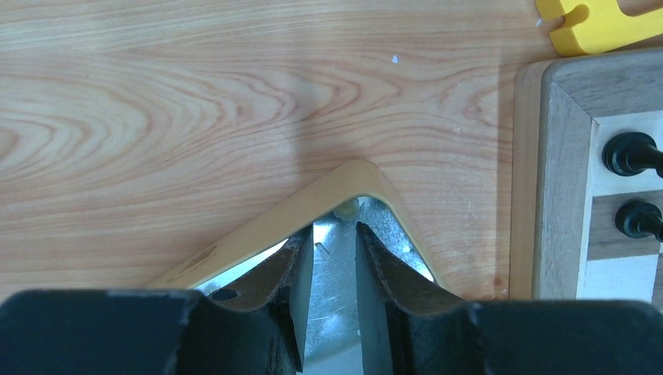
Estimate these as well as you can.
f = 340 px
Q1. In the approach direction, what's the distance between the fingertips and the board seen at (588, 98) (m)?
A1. Approximately 0.03 m

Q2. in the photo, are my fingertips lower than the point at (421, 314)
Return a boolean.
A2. False

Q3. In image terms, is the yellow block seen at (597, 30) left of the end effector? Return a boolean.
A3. False

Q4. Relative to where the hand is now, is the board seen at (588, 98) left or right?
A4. Right

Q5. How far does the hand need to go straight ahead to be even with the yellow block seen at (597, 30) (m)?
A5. Approximately 0.05 m

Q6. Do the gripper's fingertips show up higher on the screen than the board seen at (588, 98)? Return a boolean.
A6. False

